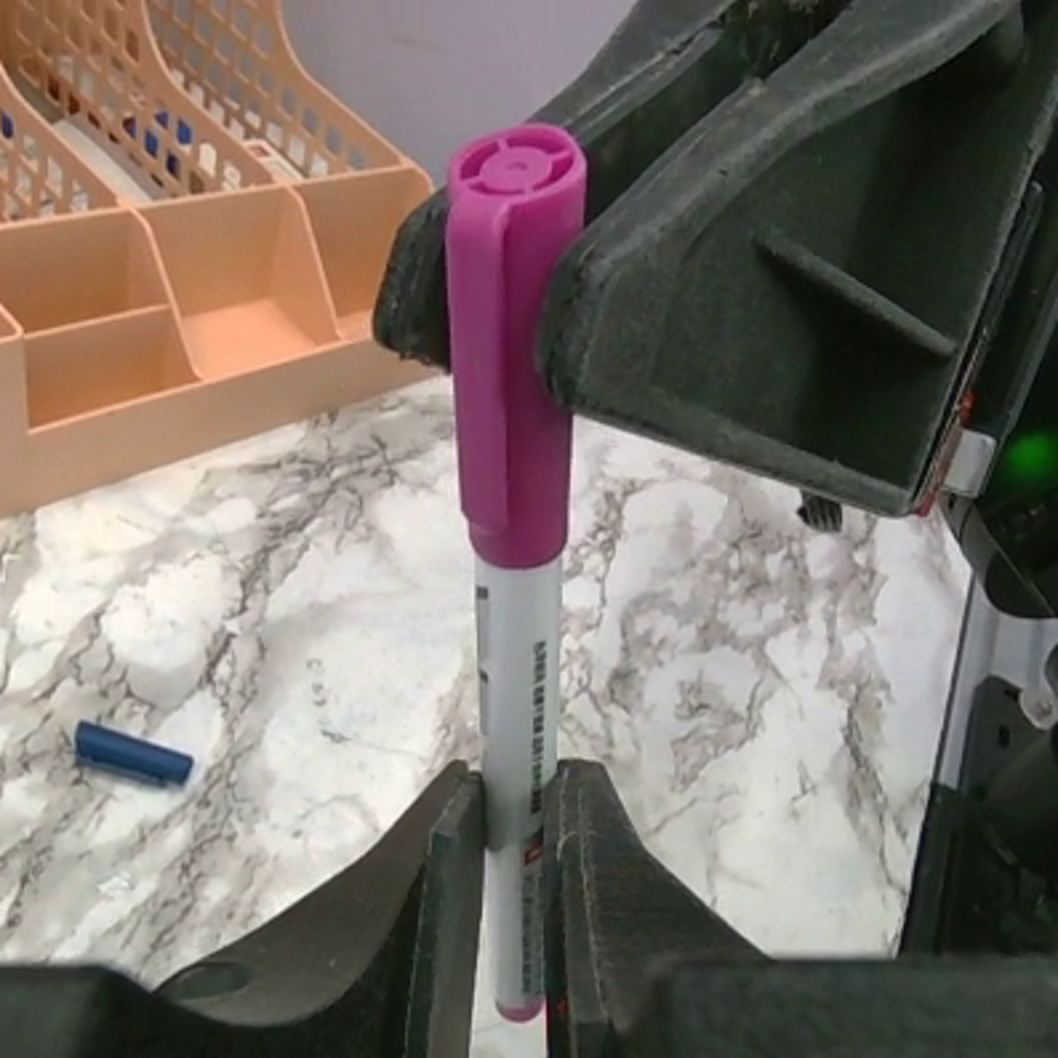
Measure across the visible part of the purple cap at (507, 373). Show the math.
Actual span ≈ 4.7 cm
Edge pixels: (499, 566), (519, 127)
Span in pixels = sqrt((519 - 499)^2 + (566 - 127)^2) = 439 px
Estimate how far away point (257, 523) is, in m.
0.472
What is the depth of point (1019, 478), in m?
0.252
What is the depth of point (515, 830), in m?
0.148
